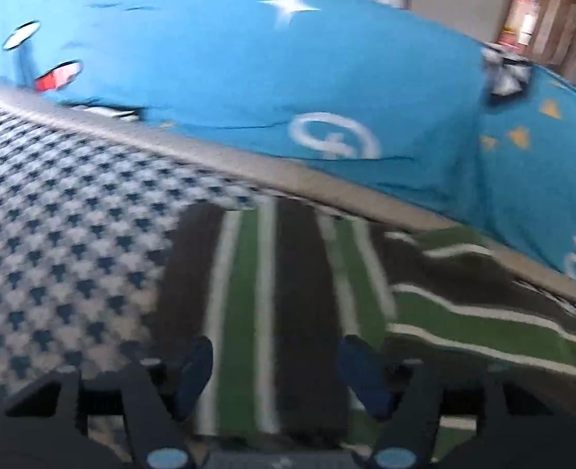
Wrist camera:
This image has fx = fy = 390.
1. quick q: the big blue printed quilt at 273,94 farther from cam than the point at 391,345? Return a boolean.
True
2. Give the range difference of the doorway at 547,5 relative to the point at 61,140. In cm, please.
273.2cm farther.
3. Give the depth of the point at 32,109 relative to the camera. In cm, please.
About 35.0cm from the camera.
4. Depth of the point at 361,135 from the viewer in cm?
Approximately 32.9cm.
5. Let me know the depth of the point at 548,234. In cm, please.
I'd estimate 31.5cm.
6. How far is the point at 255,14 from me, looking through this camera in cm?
Maybe 31.8cm.
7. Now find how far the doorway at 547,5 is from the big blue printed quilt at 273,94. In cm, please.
I'd say 472.5cm.
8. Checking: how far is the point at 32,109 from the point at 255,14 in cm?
About 26.5cm, straight-line.
